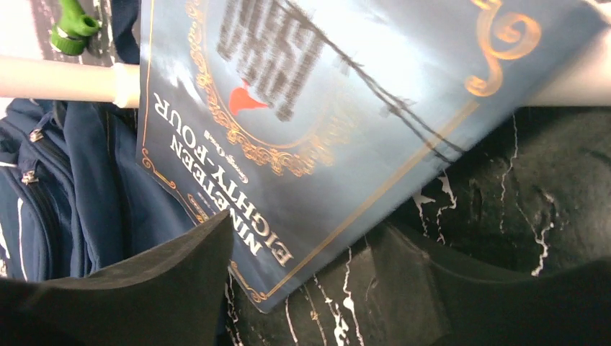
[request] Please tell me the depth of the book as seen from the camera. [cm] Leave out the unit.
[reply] 10.8
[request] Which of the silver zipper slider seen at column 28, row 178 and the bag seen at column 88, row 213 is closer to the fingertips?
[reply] bag
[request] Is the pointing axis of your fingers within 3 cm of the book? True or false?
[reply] False.
